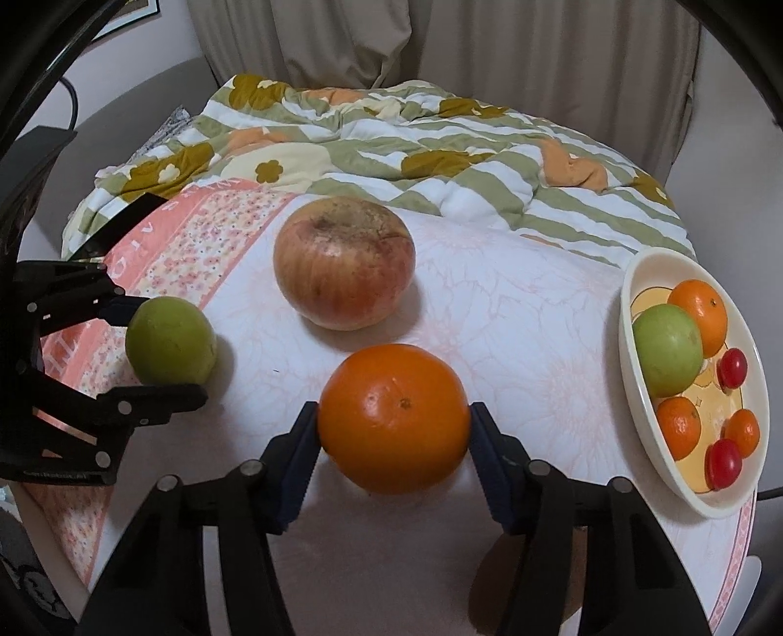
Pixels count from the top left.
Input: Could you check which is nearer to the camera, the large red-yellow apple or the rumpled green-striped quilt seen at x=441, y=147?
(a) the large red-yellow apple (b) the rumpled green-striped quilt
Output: a
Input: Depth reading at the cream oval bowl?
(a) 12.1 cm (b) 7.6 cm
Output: a
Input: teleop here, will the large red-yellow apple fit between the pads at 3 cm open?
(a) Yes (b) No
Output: b
